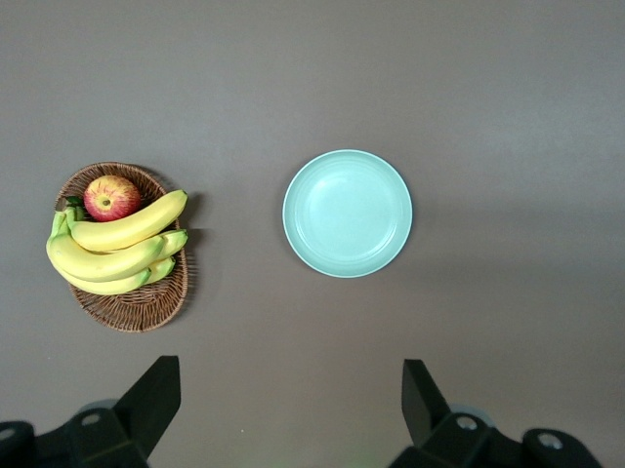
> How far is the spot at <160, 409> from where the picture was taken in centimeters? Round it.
I'd say 13 centimetres.
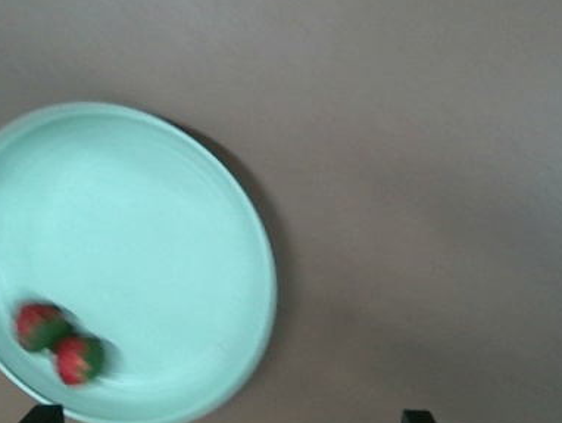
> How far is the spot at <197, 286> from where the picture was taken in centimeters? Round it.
I'd say 35 centimetres.
